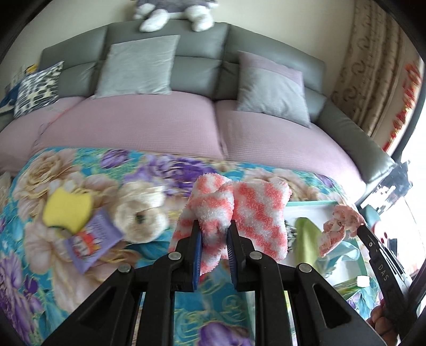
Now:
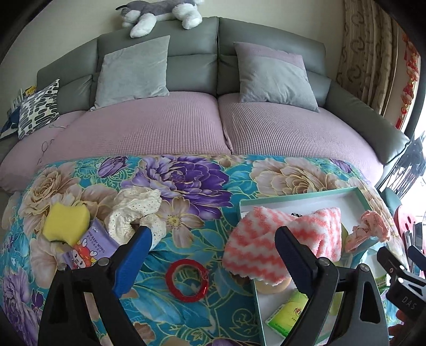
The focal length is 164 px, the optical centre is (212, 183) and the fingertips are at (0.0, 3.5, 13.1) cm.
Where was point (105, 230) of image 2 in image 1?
[110, 219]
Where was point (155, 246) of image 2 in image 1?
[156, 237]
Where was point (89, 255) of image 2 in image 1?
[92, 242]
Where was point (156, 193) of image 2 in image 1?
[162, 189]
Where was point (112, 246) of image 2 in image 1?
[116, 235]
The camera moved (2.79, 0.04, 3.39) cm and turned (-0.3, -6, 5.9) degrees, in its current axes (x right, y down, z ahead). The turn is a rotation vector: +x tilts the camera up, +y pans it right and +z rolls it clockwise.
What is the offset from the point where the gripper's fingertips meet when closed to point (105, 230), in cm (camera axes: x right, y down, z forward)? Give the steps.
In image 1: (110, 219)
Lens distortion: too large to triangulate
Depth ≈ 19.0 cm
Right of the camera ≈ -15.2 cm
Down from the camera ≈ 6.8 cm
Offset = (right, down, depth) - fingertips = (-15.2, 6.8, 19.0) - (0.0, 3.5, 13.1) = (-15.2, 3.3, 5.9) cm
Between the fingers? no
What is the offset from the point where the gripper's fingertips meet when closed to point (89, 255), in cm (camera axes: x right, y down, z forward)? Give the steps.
In image 1: (92, 242)
Lens distortion: too large to triangulate
Depth ≈ 16.4 cm
Right of the camera ≈ -17.2 cm
Down from the camera ≈ 10.1 cm
Offset = (right, down, depth) - fingertips = (-17.2, 10.1, 16.4) - (0.0, 3.5, 13.1) = (-17.2, 6.6, 3.3) cm
Between the fingers? no
